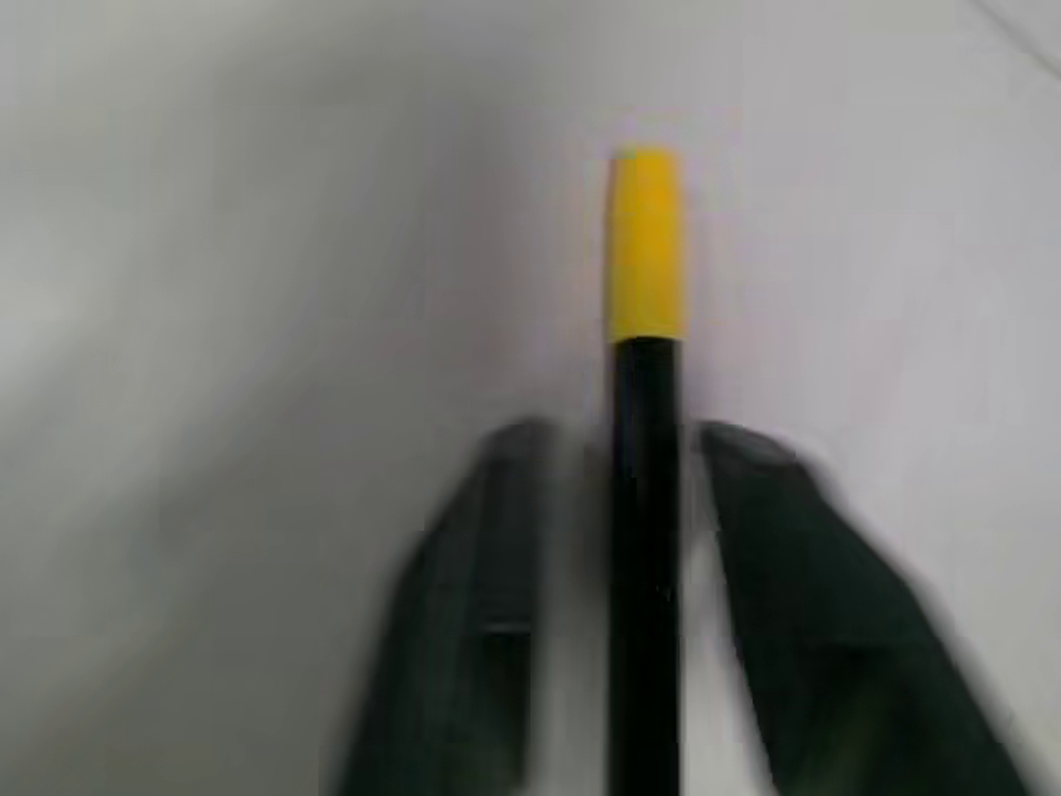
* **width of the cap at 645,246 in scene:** 0.013m.
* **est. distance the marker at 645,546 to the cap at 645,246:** 0.047m.
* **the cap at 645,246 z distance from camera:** 0.105m.
